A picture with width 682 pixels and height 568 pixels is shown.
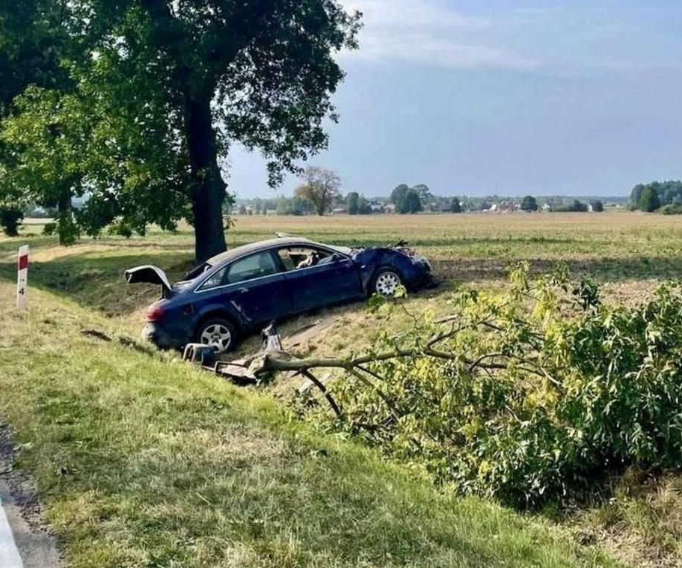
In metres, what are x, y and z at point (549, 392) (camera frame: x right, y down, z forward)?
(1.88, 0.98, 7.09)

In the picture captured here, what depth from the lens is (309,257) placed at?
1422cm

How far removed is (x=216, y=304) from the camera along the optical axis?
1337 centimetres

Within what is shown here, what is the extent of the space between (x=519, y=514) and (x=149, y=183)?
52.6 ft

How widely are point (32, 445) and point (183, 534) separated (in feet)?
8.05

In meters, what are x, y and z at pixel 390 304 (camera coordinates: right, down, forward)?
(0.57, 0.24, 8.96)

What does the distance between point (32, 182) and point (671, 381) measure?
1900 centimetres

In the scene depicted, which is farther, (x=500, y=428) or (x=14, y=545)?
(x=500, y=428)

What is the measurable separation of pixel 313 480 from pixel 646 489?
8.43ft

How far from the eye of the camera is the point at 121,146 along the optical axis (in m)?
19.6

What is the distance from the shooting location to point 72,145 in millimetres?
20397

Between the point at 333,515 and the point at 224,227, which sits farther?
the point at 224,227

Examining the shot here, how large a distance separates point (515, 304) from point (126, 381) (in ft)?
14.4

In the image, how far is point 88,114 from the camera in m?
20.2

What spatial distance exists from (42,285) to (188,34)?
30.5ft

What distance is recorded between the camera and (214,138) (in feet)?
72.2

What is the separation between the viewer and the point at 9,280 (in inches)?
882

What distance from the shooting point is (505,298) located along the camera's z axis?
7840 mm

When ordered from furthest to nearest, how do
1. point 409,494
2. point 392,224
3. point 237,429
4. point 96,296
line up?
1. point 392,224
2. point 96,296
3. point 237,429
4. point 409,494

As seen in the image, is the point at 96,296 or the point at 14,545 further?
the point at 96,296

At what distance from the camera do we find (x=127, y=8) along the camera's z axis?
64.5 feet

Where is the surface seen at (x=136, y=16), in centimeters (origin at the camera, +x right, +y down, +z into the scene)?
(-488, -639, 1884)

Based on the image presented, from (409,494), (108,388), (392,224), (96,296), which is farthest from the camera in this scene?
(392,224)
